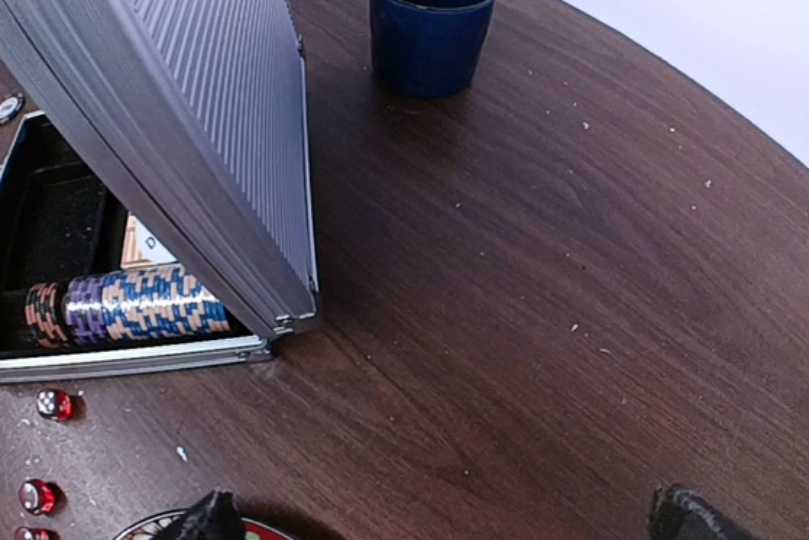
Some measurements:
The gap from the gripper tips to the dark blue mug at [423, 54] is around 11.8 in.
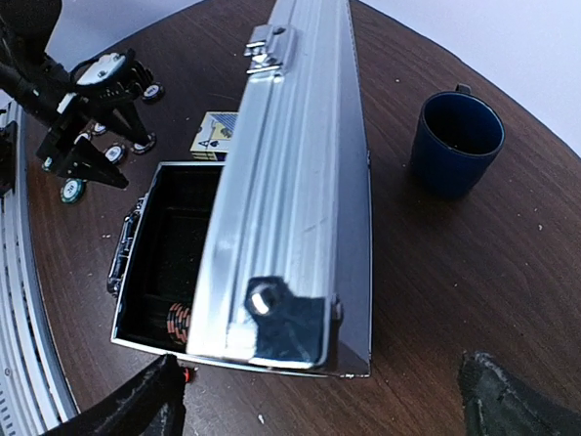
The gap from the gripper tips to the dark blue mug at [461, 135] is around 12.9 in.
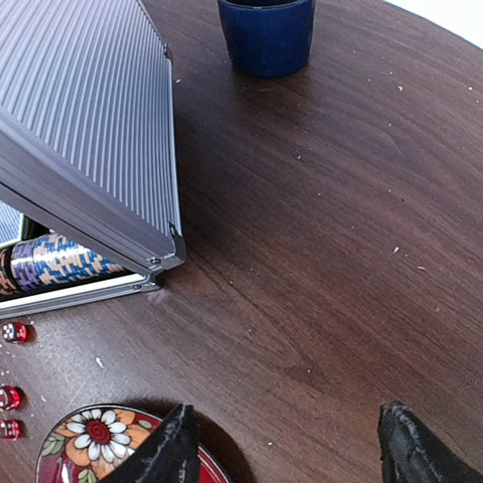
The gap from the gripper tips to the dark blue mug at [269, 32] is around 11.0 in.
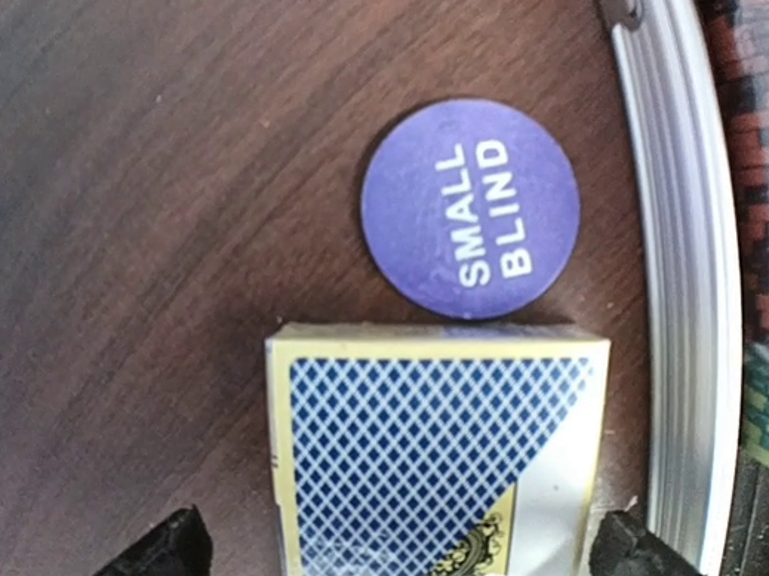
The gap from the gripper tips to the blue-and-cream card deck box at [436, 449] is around 1.0 in.
